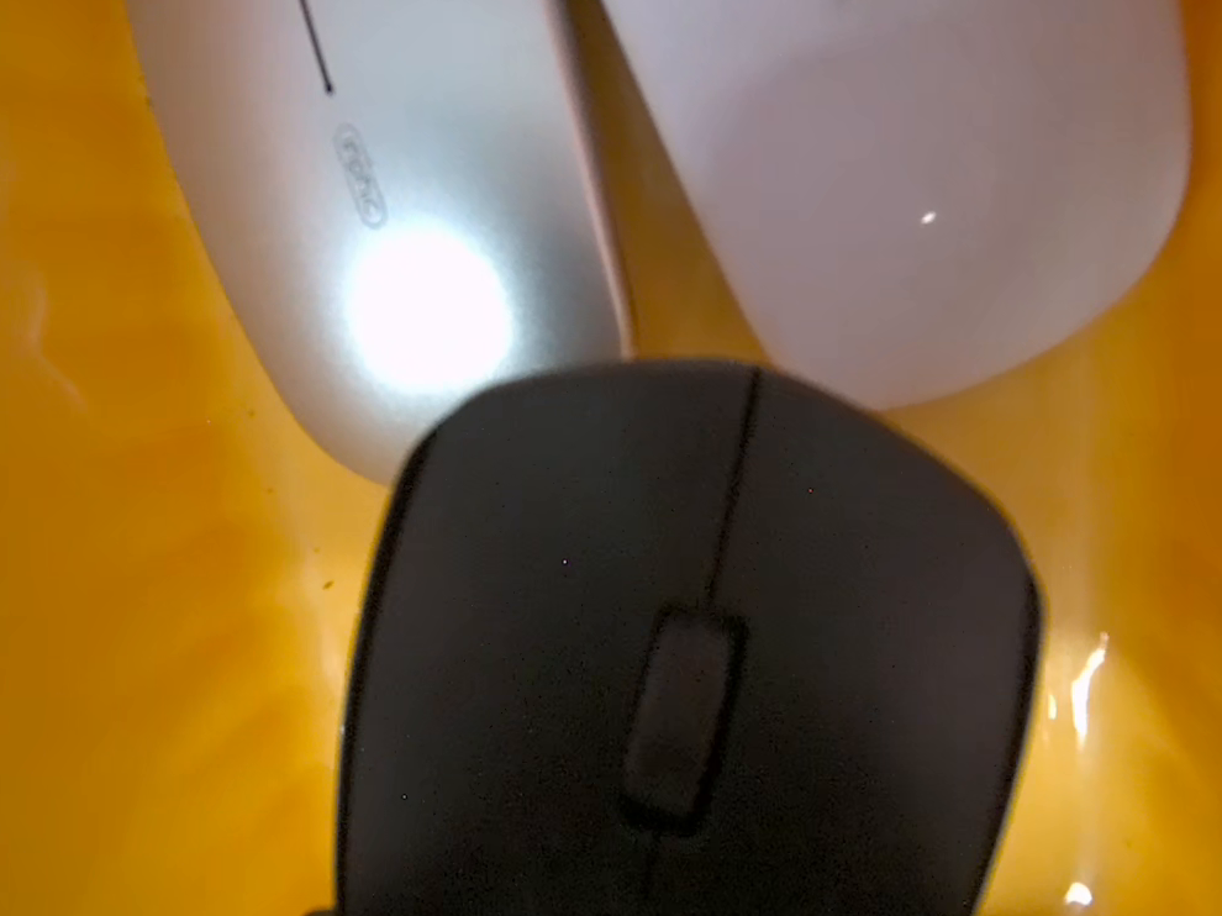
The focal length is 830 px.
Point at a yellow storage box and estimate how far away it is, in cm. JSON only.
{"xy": [9, 517], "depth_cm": 10.5}
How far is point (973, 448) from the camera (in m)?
0.127
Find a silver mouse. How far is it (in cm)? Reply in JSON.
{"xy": [379, 133], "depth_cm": 10.3}
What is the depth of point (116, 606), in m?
0.119
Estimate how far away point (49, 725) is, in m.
0.109
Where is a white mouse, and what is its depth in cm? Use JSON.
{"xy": [880, 68], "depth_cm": 9.7}
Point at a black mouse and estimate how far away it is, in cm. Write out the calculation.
Position in the image: (686, 748)
Edge pixels: (347, 708), (986, 867)
Size in pixels = √((986 - 347)² + (867 - 708)²) = 658 px
Physical size ≈ 6.0 cm
Depth = focal length · physical size / size in pixels = 830 · 6.0 / 658 = 7.6 cm
